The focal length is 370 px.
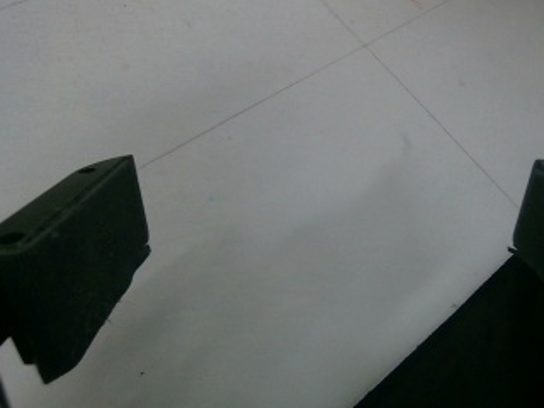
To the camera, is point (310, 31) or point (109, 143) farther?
point (310, 31)

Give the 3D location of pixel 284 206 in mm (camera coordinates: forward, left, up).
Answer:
(135, -5, -1)

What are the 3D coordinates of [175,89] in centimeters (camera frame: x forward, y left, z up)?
(15.1, 3.8, 4.6)

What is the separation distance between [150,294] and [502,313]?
120 mm

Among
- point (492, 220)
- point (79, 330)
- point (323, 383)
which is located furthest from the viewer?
point (492, 220)

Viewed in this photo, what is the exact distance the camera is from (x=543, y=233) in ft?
0.233

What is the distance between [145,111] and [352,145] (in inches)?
3.22

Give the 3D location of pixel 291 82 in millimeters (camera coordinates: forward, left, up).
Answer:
(156, -9, 51)

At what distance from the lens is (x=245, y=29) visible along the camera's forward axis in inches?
6.49

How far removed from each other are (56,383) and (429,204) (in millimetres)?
135

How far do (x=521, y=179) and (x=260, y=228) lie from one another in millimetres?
111

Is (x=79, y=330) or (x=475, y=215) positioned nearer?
(x=79, y=330)

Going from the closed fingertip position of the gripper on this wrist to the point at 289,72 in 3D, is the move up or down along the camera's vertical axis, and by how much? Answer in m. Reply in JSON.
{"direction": "up", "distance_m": 0.052}

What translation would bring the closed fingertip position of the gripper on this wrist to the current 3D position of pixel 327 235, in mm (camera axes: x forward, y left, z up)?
(25, -5, -16)

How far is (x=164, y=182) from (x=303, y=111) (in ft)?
0.201

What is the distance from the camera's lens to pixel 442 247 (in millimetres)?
132

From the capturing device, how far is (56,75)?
150mm

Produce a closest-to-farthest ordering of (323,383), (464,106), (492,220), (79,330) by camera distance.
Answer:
(79,330)
(323,383)
(492,220)
(464,106)

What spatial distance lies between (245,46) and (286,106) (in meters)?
0.035

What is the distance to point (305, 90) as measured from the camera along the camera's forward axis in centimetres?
15.5

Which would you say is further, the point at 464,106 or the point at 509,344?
the point at 464,106

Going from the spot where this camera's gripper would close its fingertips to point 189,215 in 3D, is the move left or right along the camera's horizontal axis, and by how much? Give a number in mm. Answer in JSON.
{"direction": "left", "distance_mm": 44}

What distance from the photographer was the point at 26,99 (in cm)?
14.5

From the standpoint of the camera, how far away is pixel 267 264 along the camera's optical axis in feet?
0.416

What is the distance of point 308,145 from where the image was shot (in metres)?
0.145

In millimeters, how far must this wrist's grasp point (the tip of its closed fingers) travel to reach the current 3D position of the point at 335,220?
30

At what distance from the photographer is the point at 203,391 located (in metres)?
0.112
